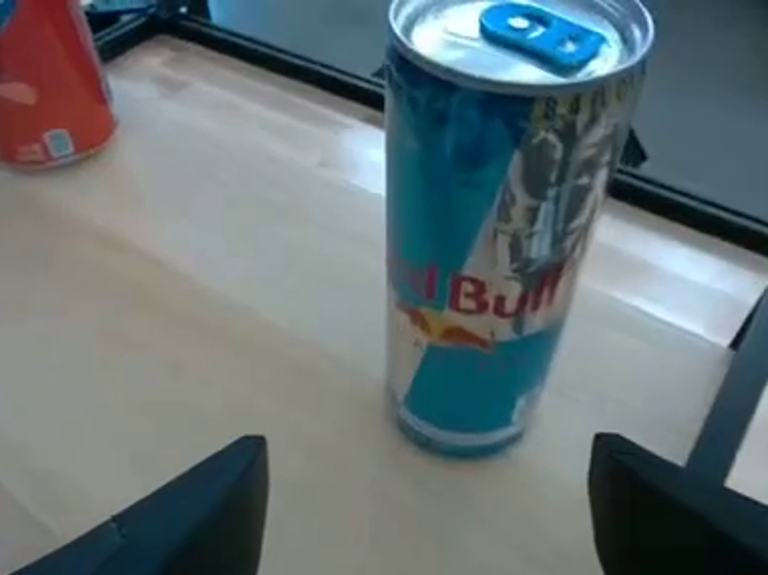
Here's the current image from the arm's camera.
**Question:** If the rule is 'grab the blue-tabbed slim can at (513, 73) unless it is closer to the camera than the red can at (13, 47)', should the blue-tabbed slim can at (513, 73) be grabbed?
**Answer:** no

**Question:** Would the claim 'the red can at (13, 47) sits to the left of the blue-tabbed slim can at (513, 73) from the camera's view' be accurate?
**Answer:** yes

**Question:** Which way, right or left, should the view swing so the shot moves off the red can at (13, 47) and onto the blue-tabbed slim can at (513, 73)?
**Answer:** right

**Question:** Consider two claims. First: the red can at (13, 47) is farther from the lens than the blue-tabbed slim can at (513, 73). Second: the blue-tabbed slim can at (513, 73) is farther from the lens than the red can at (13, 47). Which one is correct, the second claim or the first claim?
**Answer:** the first claim

